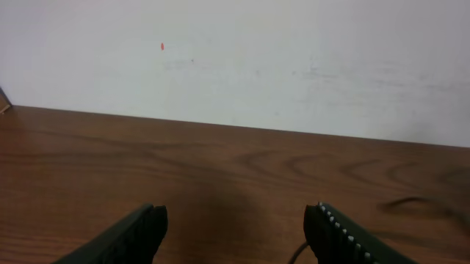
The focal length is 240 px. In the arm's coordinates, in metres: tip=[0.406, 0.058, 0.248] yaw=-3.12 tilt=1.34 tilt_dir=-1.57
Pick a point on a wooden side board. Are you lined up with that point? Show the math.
Wooden side board: at (90, 164)
Going straight down, the gripper lands: below the picture
Gap right in the picture ≈ -0.245 m
Gap up in the picture ≈ 0.246 m
Picture right, in the arm's axes = (cos(yaw), sin(yaw)) = (cos(-3.12), sin(-3.12)) = (-1.000, -0.022)
Picture up, in the arm's axes = (-sin(yaw), cos(yaw)) = (0.022, -1.000)
Move = gap right × picture right + gap up × picture up = -0.245 × (-1.000, -0.022) + 0.246 × (0.022, -1.000) = (0.250, -0.241) m
Target = tip + move = (0.406, 0.058) + (0.250, -0.241) = (0.656, -0.183) m
Distance to move = √(0.250² + (-0.241)²) = 0.347 m
Lined up (within 0.02 m)? 0.347 ≥ 0.02, so no
